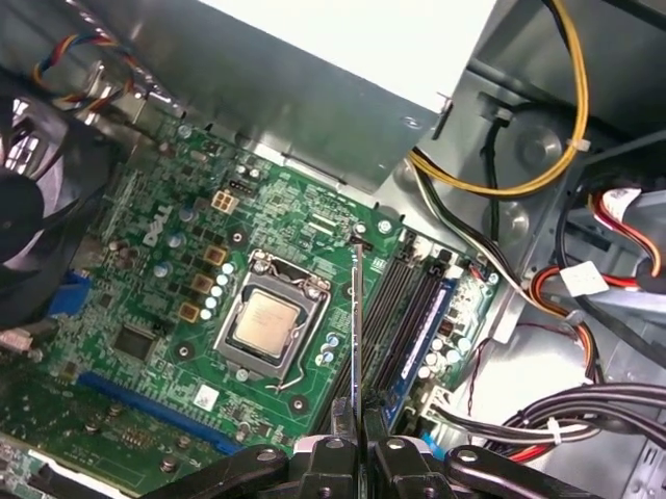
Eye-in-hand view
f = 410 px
gripper aperture needed for the CPU socket?
Roughly 5.0 centimetres.

Quick question, how long is the CPU socket?
Estimated 7.1 centimetres.

